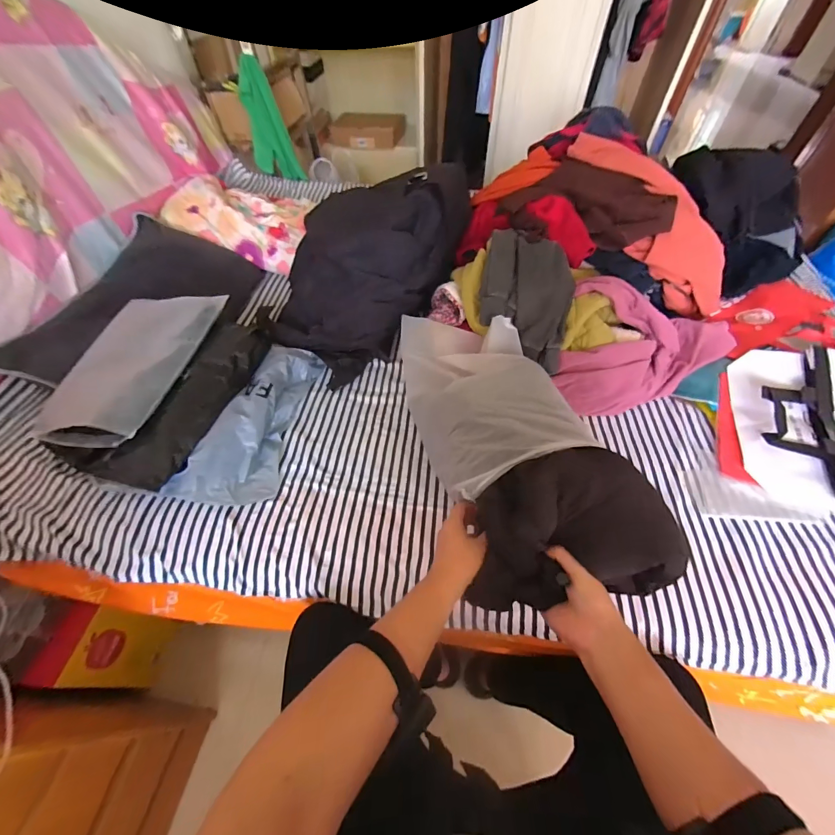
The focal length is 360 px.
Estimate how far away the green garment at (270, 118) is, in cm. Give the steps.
Edges: (242, 51), (294, 180)
Actual span ≈ 52.0 cm
Apparent span = sqrt((294 - 242)^2 + (180 - 51)^2) = 139 px
Distance = focal length * actual span / apparent span = 360 * 52.0 / 139 = 134.7 cm
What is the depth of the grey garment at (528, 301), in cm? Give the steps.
Edges: (549, 240), (549, 375)
Actual span ≈ 30.4 cm
Apparent span = 375 - 240 = 135 px
Distance = focal length * actual span / apparent span = 360 * 30.4 / 135 = 81.1 cm
